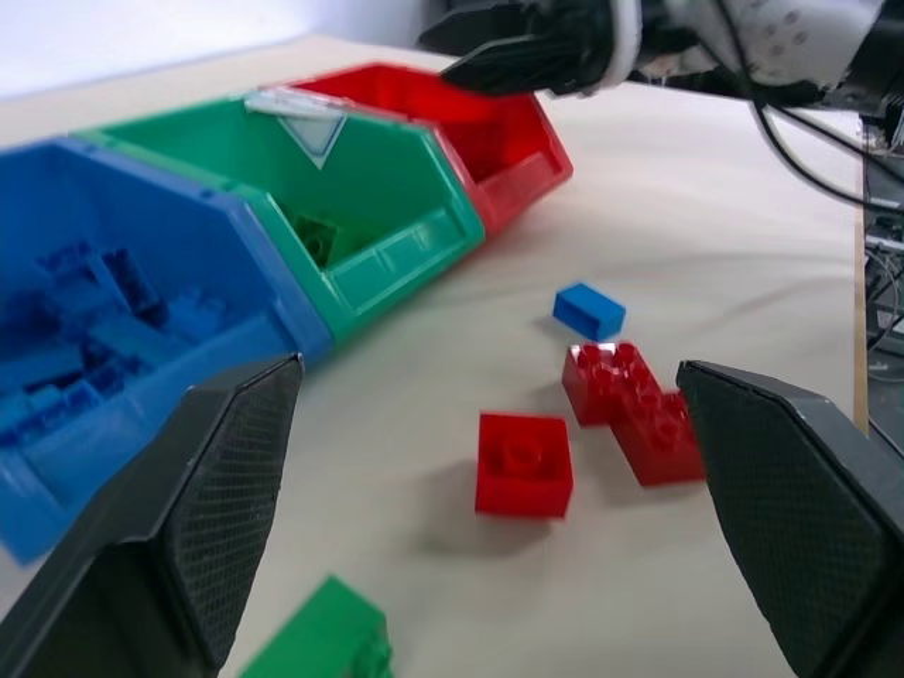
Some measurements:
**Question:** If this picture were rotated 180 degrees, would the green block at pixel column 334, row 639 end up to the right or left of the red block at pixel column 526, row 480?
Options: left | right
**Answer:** right

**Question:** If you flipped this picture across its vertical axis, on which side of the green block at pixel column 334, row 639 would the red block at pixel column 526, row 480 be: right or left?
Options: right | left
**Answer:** left

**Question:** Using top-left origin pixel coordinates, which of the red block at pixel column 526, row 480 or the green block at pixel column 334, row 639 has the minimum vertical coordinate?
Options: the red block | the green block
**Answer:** the red block

